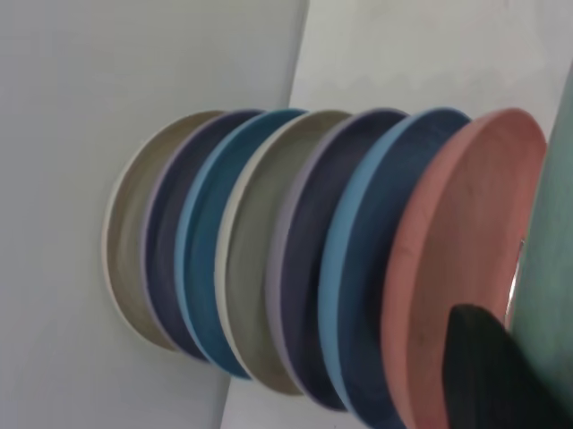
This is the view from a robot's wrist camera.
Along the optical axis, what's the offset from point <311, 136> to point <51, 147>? Along the optical axis, point <51, 147> is offset behind point <311, 136> by 7.9 cm.
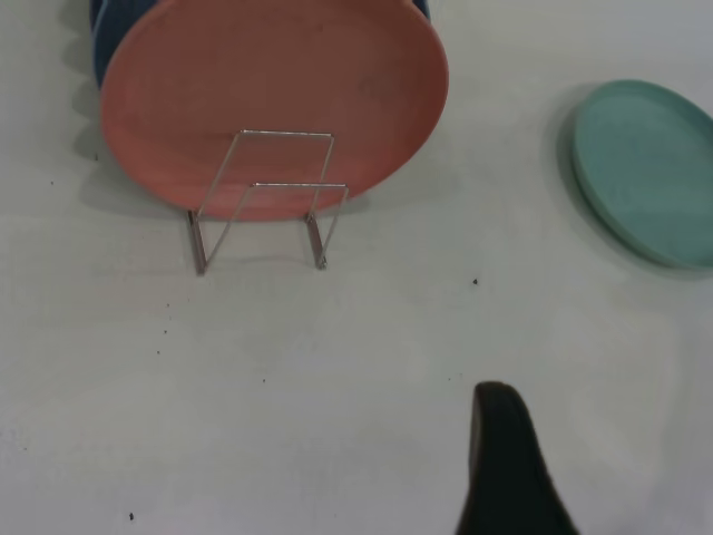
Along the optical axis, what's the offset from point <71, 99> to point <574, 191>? Along the optical axis, point <574, 191> is offset behind point <71, 99> by 13.0 cm.
